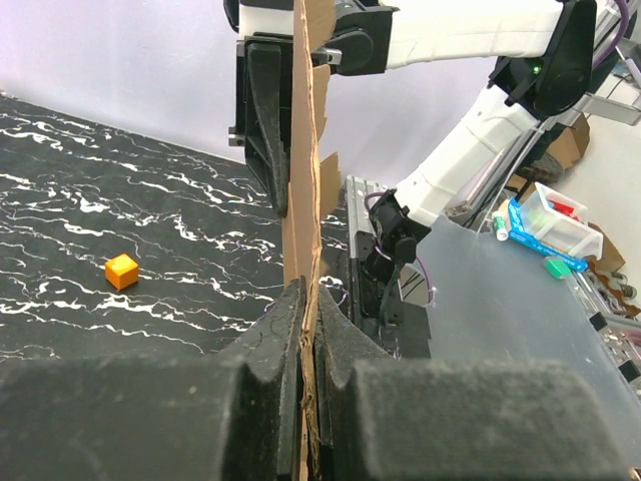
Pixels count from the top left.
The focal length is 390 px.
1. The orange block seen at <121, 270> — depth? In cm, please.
Roughly 48.9 cm from the viewpoint.
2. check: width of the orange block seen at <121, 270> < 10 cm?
yes
